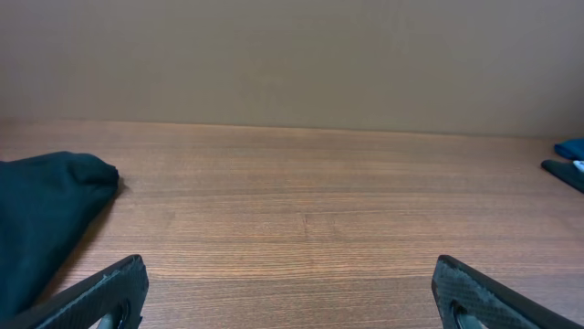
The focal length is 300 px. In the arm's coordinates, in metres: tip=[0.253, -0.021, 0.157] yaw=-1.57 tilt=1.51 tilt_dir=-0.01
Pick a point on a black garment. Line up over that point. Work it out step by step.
Black garment: at (41, 215)
Going straight down, the gripper lands: below the image
Error right in the image ≈ -0.239 m
Error up in the image ≈ 0.163 m
Image right, in the arm's axes = (cos(yaw), sin(yaw)) = (cos(-1.57), sin(-1.57)) = (0.001, -1.000)
Image up, in the arm's axes = (-sin(yaw), cos(yaw)) = (1.000, 0.001)
Move = error right * image right + error up * image up = -0.239 * (0.001, -1.000) + 0.163 * (1.000, 0.001) = (0.163, 0.239) m
Goal = tip + move = (0.253, -0.021) + (0.163, 0.239) = (0.416, 0.218) m
Distance to move = sqrt(0.163^2 + 0.239^2) = 0.289 m
Already lined up (within 0.02 m)? 0.289 >= 0.02, so no
